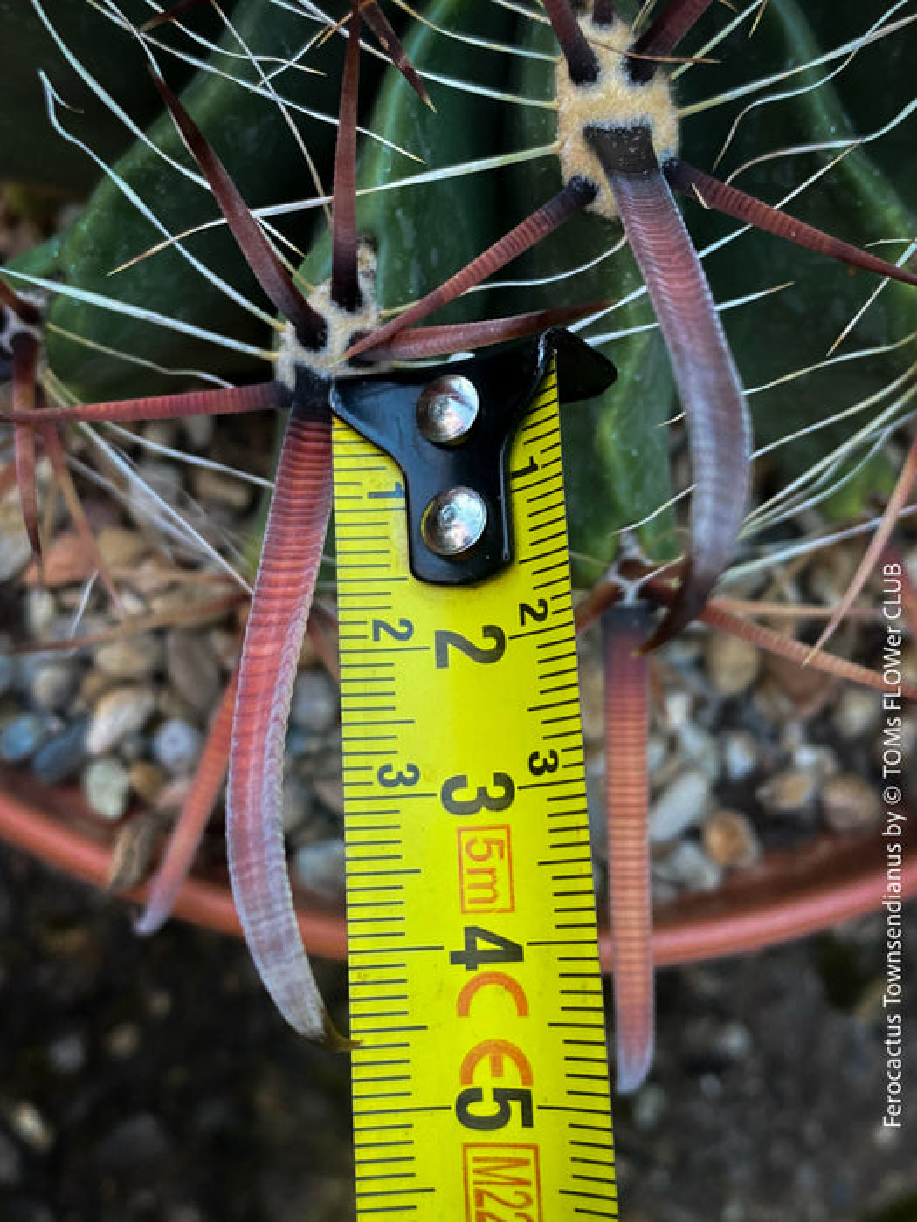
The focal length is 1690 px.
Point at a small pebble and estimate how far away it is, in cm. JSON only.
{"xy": [193, 669], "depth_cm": 16.8}
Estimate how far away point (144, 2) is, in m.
0.129
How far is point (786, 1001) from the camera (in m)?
0.190
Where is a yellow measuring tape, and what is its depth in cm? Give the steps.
Pixel: (467, 865)
Edges: (488, 1221), (551, 369)
Size in pixels = √((551 - 488)² + (1221 - 369)²) = 854 px
Physical size ≈ 5.7 cm
Depth = focal length × physical size / size in pixels = 1690 × 5.7 / 854 = 11.3 cm
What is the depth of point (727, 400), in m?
0.094
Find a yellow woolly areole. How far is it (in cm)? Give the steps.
Pixel: (610, 110)
Edges: (598, 212), (622, 21)
Size in pixels = √((622 - 598)² + (212 - 21)²) = 193 px
Physical size ≈ 1.2 cm
Depth = focal length × physical size / size in pixels = 1690 × 1.2 / 193 = 10.5 cm
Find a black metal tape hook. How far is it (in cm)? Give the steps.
Pixel: (463, 444)
Edges: (411, 569), (558, 329)
Size in pixels = √((558 - 411)² + (569 - 329)²) = 281 px
Physical size ≈ 1.9 cm
Depth = focal length × physical size / size in pixels = 1690 × 1.9 / 281 = 11.4 cm
